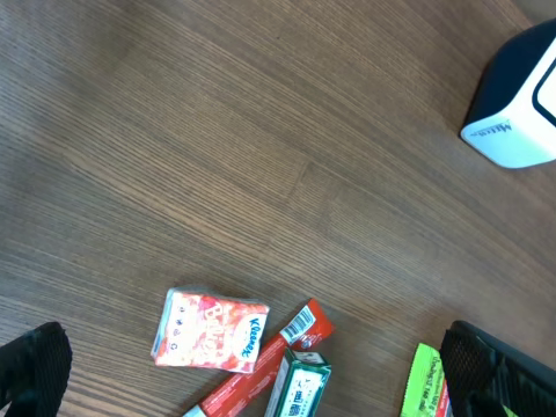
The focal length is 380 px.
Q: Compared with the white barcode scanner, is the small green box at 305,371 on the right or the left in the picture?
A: left
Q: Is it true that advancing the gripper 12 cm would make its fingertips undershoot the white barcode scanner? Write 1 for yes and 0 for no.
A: 1
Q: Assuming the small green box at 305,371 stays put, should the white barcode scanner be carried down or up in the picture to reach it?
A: down
